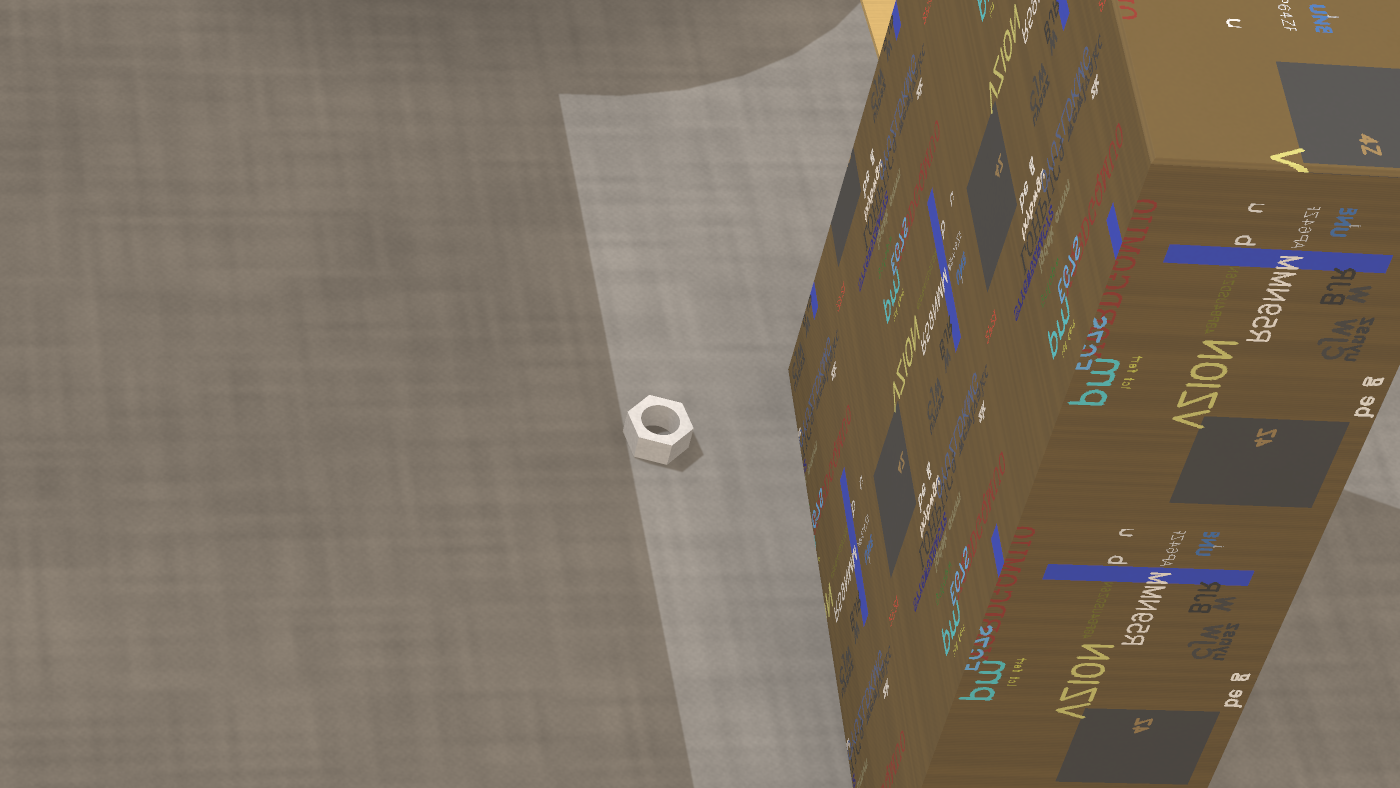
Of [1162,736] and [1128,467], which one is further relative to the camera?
[1162,736]

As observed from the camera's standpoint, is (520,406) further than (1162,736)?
Yes

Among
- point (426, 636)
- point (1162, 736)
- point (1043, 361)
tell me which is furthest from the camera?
point (426, 636)

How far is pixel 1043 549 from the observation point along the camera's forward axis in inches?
29.45

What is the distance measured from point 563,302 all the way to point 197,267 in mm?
82

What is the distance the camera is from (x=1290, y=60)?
0.696 m

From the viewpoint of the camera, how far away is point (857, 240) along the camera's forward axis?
0.869 m

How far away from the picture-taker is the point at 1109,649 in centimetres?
77.3

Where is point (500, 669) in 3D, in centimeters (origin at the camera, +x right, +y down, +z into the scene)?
(-4.1, 5.7, 85.9)

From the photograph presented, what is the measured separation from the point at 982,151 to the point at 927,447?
6.4 cm

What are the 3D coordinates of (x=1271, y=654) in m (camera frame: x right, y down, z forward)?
(0.124, 0.056, 0.900)

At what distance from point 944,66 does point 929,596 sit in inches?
4.04

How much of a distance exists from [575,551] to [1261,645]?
0.170 m

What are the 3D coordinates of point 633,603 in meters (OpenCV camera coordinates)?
(-0.014, 0.044, 0.877)

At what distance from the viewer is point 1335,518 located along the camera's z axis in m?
0.929

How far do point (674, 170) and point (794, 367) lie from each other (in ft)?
0.224

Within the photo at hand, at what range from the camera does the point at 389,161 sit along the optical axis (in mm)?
950

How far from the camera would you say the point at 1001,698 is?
781 millimetres

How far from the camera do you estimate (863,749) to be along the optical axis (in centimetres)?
84.7

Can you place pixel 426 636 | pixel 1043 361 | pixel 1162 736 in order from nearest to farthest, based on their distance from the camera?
pixel 1043 361 → pixel 1162 736 → pixel 426 636

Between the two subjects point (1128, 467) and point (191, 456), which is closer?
point (1128, 467)

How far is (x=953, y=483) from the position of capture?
78.6 centimetres

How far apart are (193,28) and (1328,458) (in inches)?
13.36
